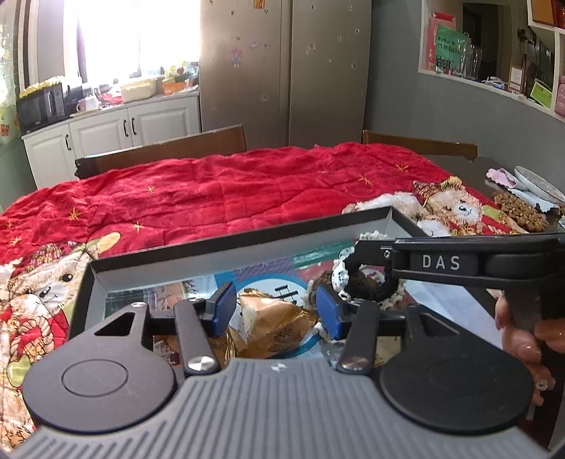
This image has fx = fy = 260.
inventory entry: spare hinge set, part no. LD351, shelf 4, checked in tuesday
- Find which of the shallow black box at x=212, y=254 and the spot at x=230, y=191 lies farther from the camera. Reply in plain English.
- Looks like the spot at x=230, y=191.
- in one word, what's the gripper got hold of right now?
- nothing
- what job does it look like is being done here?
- picking up items from a tray
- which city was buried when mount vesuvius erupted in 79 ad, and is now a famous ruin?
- pompeii was buried by the eruption.
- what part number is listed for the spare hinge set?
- the part number is LD351.
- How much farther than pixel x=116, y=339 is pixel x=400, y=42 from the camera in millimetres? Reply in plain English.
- Pixel x=400, y=42 sits 956 millimetres further back.
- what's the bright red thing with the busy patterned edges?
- it's a cloth spread out like a blanket or table cover.
